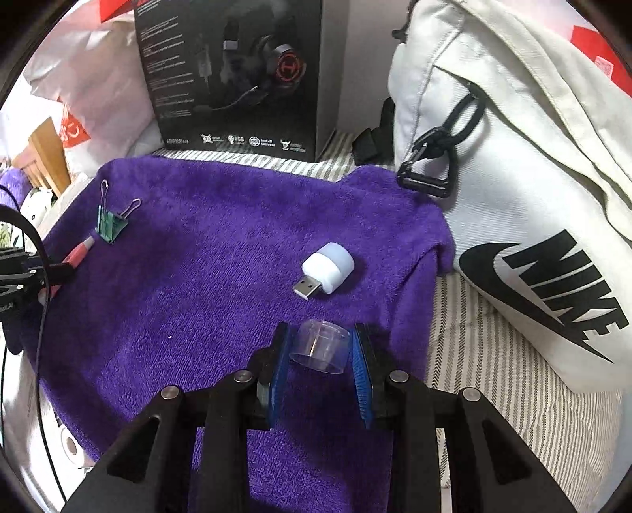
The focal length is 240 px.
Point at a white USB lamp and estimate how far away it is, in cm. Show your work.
Pixel: (327, 268)
Endpoints: (300, 295), (346, 249)
Size in the image = sqrt((346 - 300)**2 + (295 - 249)**2) = 65 px
Actual size ~ 3.5 cm
Depth = focal length * actual size / size in the image = 240 * 3.5 / 65 = 12.9 cm
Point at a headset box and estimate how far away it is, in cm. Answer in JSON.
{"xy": [233, 75], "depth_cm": 15.5}
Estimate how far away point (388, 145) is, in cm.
21.7
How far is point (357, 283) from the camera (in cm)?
14.2
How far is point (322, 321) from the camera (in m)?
0.111
